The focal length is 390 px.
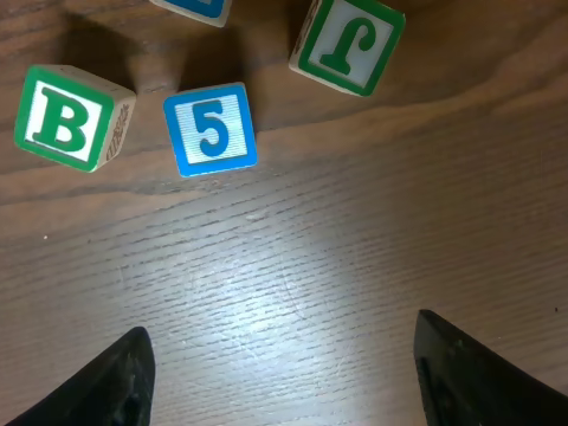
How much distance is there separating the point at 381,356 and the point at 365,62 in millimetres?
164

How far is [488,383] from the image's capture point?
64 mm

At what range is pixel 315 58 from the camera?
134mm

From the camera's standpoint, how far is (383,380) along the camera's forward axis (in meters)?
0.229

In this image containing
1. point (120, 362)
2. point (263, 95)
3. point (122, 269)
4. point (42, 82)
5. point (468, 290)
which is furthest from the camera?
point (468, 290)

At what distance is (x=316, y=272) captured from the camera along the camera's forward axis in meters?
0.199

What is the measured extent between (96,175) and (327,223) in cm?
11.0

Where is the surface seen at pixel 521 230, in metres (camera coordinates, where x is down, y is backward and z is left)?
(0.009, -0.202, -0.123)

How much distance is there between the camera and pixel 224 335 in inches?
8.15

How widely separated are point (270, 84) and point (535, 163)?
13.4 centimetres

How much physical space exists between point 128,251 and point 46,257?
0.039m

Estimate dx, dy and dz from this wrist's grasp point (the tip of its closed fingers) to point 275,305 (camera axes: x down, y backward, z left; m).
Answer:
(0.015, -0.109, 0.002)

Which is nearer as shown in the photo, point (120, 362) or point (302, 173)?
point (120, 362)

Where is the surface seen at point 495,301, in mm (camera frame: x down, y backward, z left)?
(49, -216, -117)

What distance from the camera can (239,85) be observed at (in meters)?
0.134

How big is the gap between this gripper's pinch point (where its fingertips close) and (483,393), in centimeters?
4.7

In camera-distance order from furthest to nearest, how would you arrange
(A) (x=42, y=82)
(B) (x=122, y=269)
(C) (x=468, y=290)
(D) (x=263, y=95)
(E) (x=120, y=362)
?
(C) (x=468, y=290)
(B) (x=122, y=269)
(D) (x=263, y=95)
(A) (x=42, y=82)
(E) (x=120, y=362)

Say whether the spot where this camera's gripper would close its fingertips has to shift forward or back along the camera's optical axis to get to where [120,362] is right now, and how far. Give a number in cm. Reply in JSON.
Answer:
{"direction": "back", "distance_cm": 1.9}

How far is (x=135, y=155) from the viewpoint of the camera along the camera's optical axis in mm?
168

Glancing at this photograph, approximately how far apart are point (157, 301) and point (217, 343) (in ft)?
0.133

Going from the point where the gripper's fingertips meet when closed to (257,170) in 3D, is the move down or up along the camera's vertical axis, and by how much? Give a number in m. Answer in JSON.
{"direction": "up", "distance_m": 0.054}

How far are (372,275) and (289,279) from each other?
44 mm

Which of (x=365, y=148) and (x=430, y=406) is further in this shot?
(x=365, y=148)

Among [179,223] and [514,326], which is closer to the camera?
[179,223]

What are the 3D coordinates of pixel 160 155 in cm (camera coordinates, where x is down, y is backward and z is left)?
(-2.6, -17.0, 5.5)

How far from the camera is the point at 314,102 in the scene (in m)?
0.168

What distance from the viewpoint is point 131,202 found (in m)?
0.176
